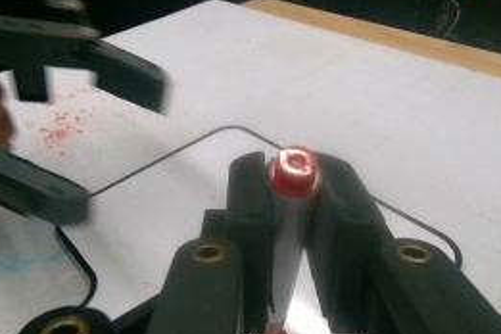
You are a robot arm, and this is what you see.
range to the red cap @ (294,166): 9.2cm
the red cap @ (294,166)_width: 1.1cm
